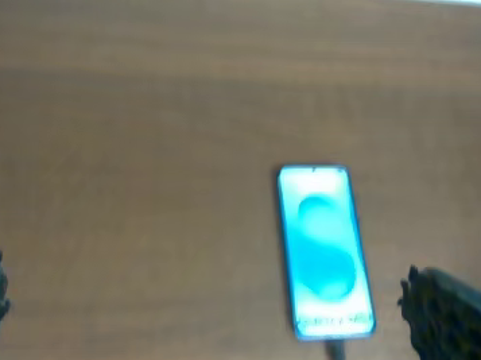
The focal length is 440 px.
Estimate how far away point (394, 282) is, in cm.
42.3
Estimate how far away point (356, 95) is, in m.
0.512
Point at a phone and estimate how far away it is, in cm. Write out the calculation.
Pixel: (326, 267)
Opposite edges: (314, 166), (336, 337)
Size in pixels = √((336 - 314)² + (337 - 166)²) = 172 px
Real size ≈ 16.1 cm
Depth = focal length × real size / size in pixels = 440 × 16.1 / 172 = 41.2 cm
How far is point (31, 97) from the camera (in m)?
0.448
